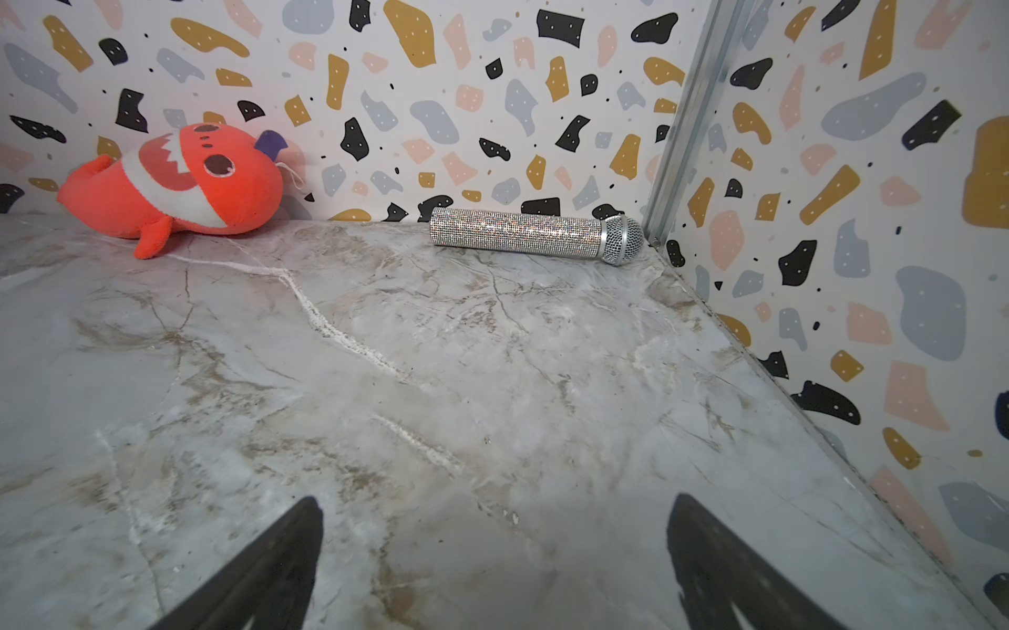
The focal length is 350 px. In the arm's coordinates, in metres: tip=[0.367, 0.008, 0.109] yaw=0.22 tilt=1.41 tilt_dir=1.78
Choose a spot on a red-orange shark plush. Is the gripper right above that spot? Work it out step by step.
Red-orange shark plush: pixel (201, 180)
Spot straight below the gripper: below the picture
Offset right in the picture ≈ -0.272 m
Offset up in the picture ≈ 0.292 m
Picture right, in the arm's axes = (cos(yaw), sin(yaw)) = (cos(0.22), sin(0.22)) = (0.976, 0.218)
Picture up, in the arm's axes = (-sin(yaw), cos(yaw)) = (-0.218, 0.976)
Move = offset right * picture right + offset up * picture up = -0.272 * (0.976, 0.218) + 0.292 * (-0.218, 0.976) = (-0.329, 0.226) m
Goal = tip + move = (0.367, 0.008) + (-0.329, 0.226) = (0.038, 0.234) m
Length of the move = sqrt((-0.329)^2 + 0.226^2) = 0.399 m
Lined up (within 0.02 m)? 0.399 >= 0.02, so no
